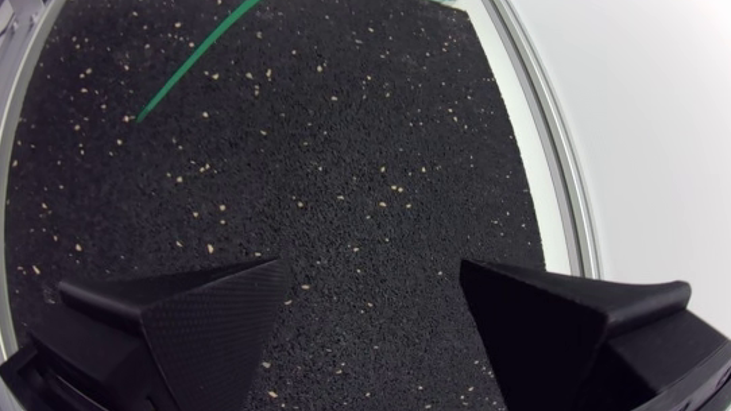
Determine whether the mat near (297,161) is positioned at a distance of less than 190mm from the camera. no
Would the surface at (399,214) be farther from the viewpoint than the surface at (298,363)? yes
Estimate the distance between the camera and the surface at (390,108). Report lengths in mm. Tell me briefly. 294mm, roughly.
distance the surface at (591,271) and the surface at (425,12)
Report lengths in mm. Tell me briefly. About 432mm apart.
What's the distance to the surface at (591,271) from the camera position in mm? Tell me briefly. Depth: 338mm.
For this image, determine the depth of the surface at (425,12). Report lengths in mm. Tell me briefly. 355mm, roughly.
